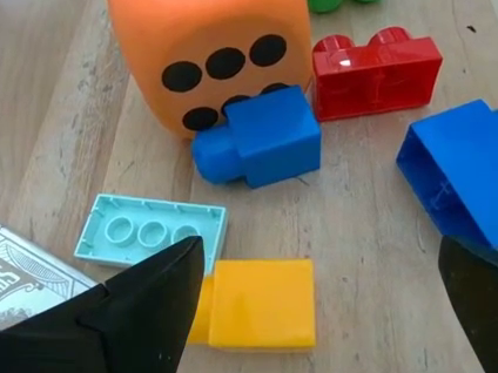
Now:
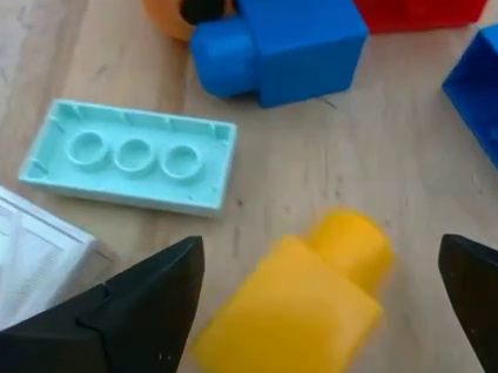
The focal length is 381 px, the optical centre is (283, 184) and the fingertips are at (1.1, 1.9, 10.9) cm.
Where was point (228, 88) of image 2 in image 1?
[221, 178]
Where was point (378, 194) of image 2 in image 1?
[339, 256]
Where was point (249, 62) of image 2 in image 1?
[234, 160]
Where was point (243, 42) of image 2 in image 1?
[229, 146]
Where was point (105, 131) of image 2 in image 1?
[132, 216]
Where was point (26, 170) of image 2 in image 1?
[77, 249]
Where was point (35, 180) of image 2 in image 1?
[84, 256]
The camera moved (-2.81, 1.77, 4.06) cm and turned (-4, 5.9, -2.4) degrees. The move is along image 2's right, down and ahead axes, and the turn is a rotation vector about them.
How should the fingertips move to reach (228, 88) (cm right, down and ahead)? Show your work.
In image 1: (221, 178)
Lens distortion: small
Without the rotation = (221, 178) rotated by (4, -5.9, 2.4) degrees = (180, 147)
Parallax in y = 147 - 88 = 59 px
Pixels from centre = 147 - 184 = -37 px
Depth = (focal length * move down - pixels from centre * move ahead) / parallax = (381 * 1.77 - (-37) * 4.06) / 59 = (674.37 - (-150.22)) / 59 = 824.59 / 59 = 14.0 cm
Right of the camera = (x - centre x) * depth / focal length = (228 - 283) * 14.0 / 381 = -2.0 cm
Down from the camera = (y - centre y) * depth / focal length = (88 - 184) * 14.0 / 381 = -3.5 cm
Offset = (right, down, depth) - fingertips = (-2.0, -3.5, 14.0) - (1.1, 1.9, 10.9) = (-3.1, -5.4, 3.1) cm
Is that point where the fingertips would close? no
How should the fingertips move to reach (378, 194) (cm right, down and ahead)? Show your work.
In image 1: (339, 256)
Lens distortion: small
Without the rotation = (339, 256) rotated by (4, -5.9, 2.4) degrees = (297, 230)
Parallax in x = 297 - 378 = -81 px
Pixels from centre = 297 - 283 = 14 px
Depth = (focal length * move right - pixels from centre * move ahead) / parallax = (381 * (-2.81) - 14 * 4.06) / (-81) = (-1070.61 - 56.84) / (-81) = -1127.45 / (-81) = 13.9 cm
Right of the camera = (x - centre x) * depth / focal length = (378 - 283) * 13.9 / 381 = 3.5 cm
Down from the camera = (y - centre y) * depth / focal length = (194 - 184) * 13.9 / 381 = 0.4 cm
Offset = (right, down, depth) - fingertips = (3.5, 0.4, 13.9) - (1.1, 1.9, 10.9) = (2.4, -1.5, 3.0) cm
Is that point where the fingertips would close? no
